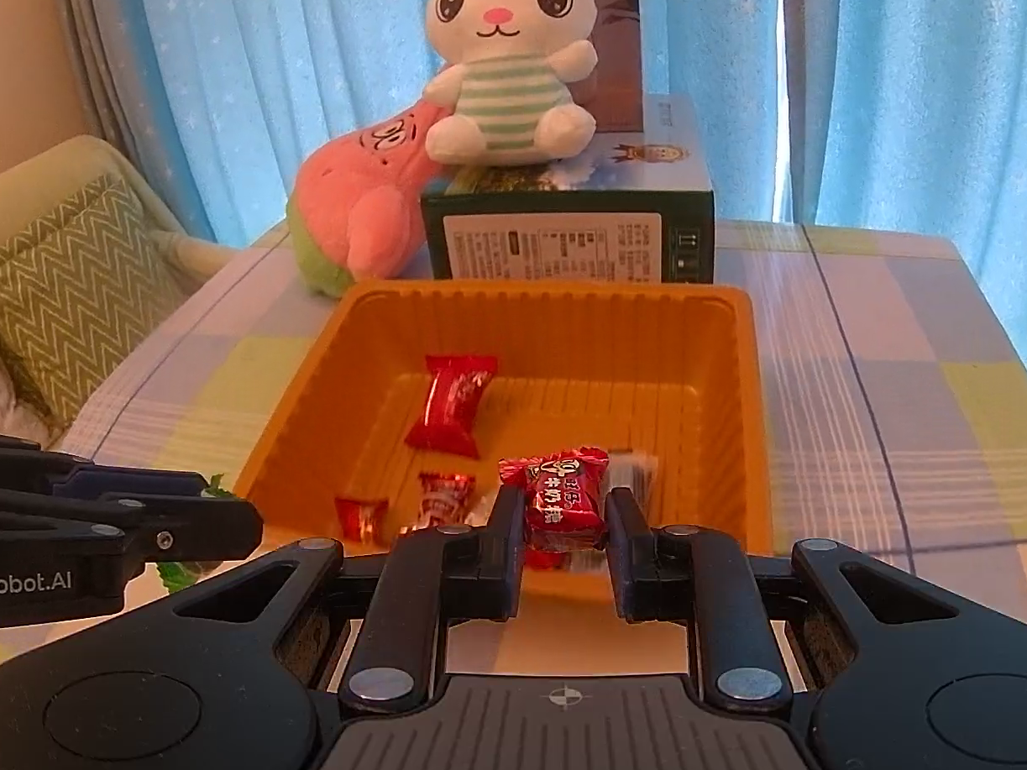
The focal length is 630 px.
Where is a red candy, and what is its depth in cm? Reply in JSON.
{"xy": [461, 379], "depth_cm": 38.9}
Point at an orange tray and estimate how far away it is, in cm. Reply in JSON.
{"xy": [600, 364], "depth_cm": 42.1}
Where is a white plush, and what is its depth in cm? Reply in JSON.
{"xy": [512, 19], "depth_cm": 37.6}
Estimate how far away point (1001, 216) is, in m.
0.58
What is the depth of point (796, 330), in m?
0.47
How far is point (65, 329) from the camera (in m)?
0.87
